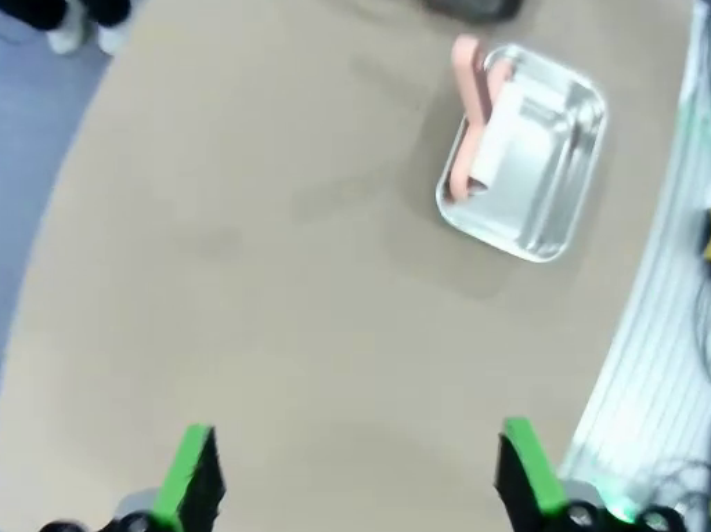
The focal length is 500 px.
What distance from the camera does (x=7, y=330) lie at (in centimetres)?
127.8

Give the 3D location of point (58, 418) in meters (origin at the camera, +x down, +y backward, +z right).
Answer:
(0.155, -0.445, -0.311)

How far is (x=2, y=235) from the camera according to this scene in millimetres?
1284

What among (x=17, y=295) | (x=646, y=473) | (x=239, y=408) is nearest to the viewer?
(x=239, y=408)

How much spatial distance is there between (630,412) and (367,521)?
1.369ft

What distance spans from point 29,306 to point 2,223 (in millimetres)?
1144

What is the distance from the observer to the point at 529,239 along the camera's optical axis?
464mm

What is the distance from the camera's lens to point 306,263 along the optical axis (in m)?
0.461

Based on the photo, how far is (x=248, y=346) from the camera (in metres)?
0.457

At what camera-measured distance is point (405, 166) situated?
0.468 m

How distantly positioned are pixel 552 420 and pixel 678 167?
448mm

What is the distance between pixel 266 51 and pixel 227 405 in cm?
34.8

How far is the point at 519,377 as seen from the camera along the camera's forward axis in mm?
468

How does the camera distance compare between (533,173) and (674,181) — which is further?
(674,181)

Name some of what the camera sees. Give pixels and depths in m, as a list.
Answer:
- pan (524, 148): 0.474 m

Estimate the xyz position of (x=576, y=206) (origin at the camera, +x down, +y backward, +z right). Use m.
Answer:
(-0.055, -0.415, 0.195)

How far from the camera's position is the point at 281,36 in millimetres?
466

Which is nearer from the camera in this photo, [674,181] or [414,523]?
[414,523]
